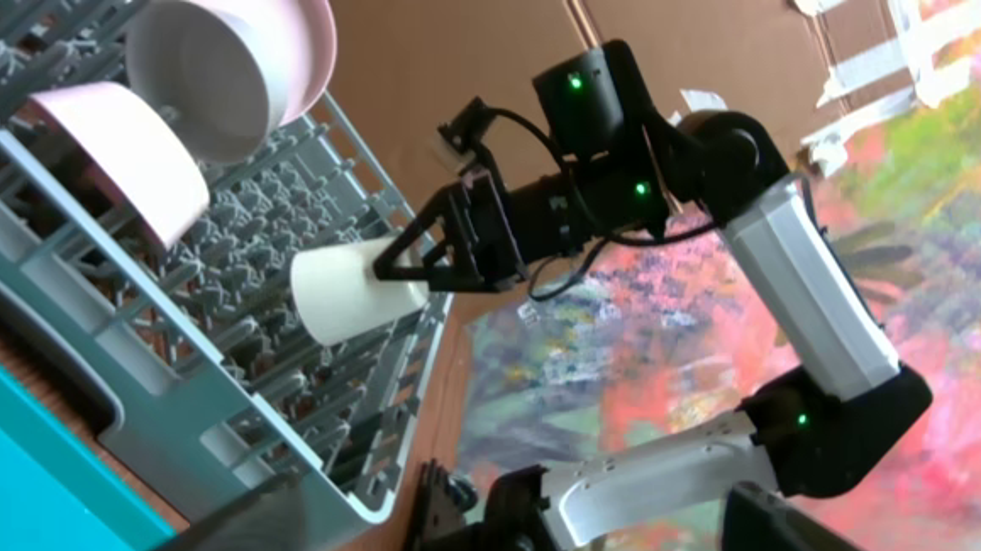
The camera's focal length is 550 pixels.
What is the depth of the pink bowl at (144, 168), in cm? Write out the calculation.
True size ≈ 5.5 cm
Opposite edges: (93, 177), (161, 121)
Size in pixels = √((161 - 93)² + (177 - 121)²) = 88 px
Depth = focal length × true size / size in pixels = 550 × 5.5 / 88 = 34.4 cm
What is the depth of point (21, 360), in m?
0.328
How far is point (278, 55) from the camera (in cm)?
42.3
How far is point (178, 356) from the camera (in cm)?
33.1
